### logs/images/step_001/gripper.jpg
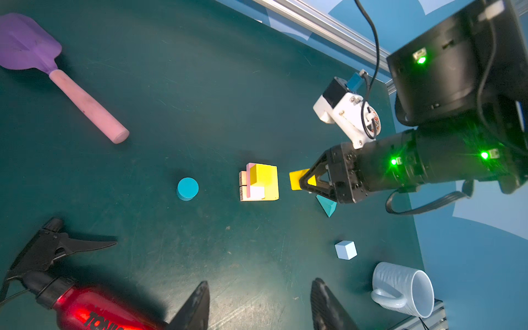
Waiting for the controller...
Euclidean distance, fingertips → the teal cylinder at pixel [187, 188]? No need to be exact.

219 mm.

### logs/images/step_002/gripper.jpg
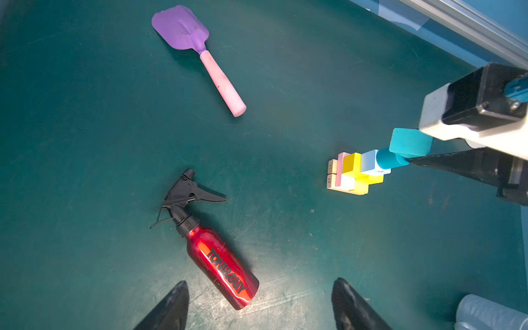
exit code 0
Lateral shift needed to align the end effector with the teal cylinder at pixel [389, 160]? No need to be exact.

Right by 185 mm.

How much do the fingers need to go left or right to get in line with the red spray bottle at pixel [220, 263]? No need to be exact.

Left by 50 mm.

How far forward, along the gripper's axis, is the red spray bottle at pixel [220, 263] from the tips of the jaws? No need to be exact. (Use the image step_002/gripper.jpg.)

114 mm.

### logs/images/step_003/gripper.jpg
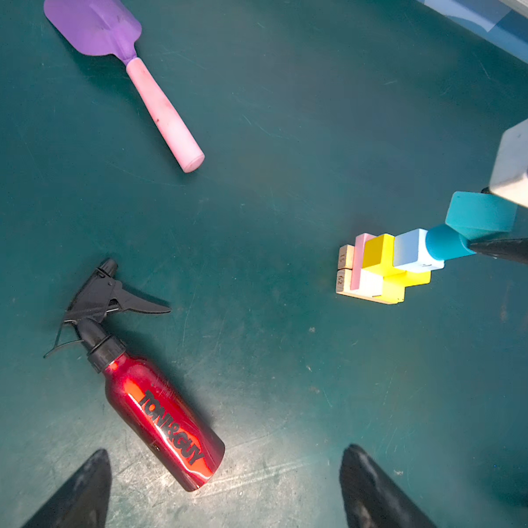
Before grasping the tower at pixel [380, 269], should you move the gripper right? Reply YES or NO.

YES.

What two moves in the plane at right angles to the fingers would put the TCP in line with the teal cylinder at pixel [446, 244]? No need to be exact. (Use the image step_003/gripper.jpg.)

Right by 187 mm, then up by 11 mm.

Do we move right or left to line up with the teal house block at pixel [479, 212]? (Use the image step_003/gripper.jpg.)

Right.

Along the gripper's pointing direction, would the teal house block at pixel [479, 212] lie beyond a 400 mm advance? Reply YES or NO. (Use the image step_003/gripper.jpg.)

NO.

